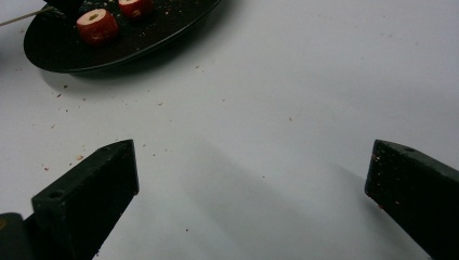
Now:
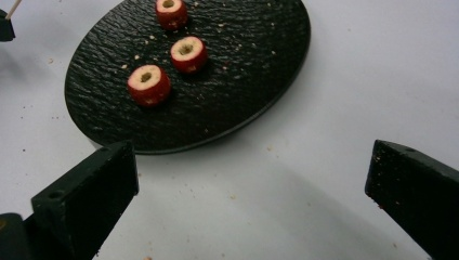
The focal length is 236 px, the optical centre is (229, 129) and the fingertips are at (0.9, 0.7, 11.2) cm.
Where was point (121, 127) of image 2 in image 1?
[69, 59]
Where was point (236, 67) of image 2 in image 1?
[176, 11]
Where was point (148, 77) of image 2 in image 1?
[94, 16]
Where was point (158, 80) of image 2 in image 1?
[102, 17]
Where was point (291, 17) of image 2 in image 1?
out of view
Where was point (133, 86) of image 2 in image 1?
[80, 22]
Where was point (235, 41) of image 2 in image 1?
out of view
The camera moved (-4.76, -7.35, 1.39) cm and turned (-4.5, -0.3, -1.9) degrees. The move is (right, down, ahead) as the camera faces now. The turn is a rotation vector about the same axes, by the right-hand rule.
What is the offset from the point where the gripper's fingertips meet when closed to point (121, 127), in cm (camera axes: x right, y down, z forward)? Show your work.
Match in image 1: (69, 59)
Lens distortion: small
Without the rotation = (69, 59) rotated by (4.5, 0.3, 1.9) degrees = (69, 33)
Shift in y = 33 − 127 = -94 px
Pixels from centre = 33 − 129 = -96 px
Depth = (focal length × move down − pixels from centre × move ahead) ÷ shift = (236 × (-7.35) − (-96) × 1.39) ÷ (-94) = (-1734.6 − (-133.44)) ÷ (-94) = -1601.16 ÷ (-94) = 17.0 cm
Right of the camera = (x − centre x) × depth ÷ focal length = (121 − 229) × 17.0 ÷ 236 = -7.8 cm
Down from the camera = (y − centre y) × depth ÷ focal length = (127 − 129) × 17.0 ÷ 236 = -0.1 cm
From the fingertips = (right, down, depth) − fingertips = (-7.8, -0.1, 17.0) − (0.9, 0.7, 11.2) = (-8.7, -0.8, 5.8) cm
Between the fingers? no
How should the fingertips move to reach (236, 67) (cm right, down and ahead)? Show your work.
Match in image 1: (176, 11)
Lens distortion: small
Without the rotation = (176, 11) rotated by (4.5, 0.3, 1.9) degrees = (179, -15)
Shift in y = -15 − 67 = -82 px
Pixels from centre = -15 − 129 = -144 px
Depth = (focal length × move down − pixels from centre × move ahead) ÷ shift = (236 × (-7.35) − (-144) × 1.39) ÷ (-82) = (-1734.6 − (-200.16)) ÷ (-82) = -1534.44 ÷ (-82) = 18.7 cm
Right of the camera = (x − centre x) × depth ÷ focal length = (236 − 229) × 18.7 ÷ 236 = 0.6 cm
Down from the camera = (y − centre y) × depth ÷ focal length = (67 − 129) × 18.7 ÷ 236 = -4.9 cm
From the fingertips = (right, down, depth) − fingertips = (0.6, -4.9, 18.7) − (0.9, 0.7, 11.2) = (-0.3, -5.6, 7.5) cm
Between the fingers? no
